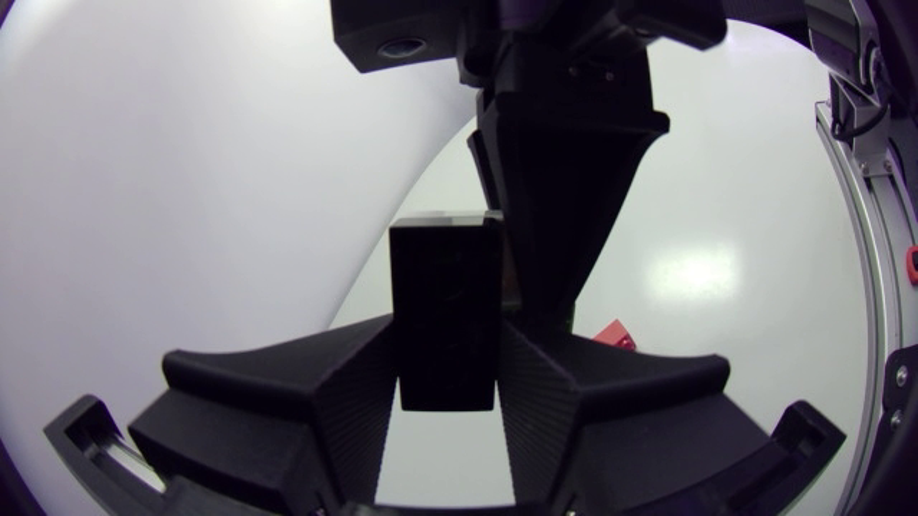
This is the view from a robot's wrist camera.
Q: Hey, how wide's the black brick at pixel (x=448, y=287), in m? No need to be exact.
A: 0.03
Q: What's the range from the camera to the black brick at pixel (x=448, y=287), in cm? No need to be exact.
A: 9
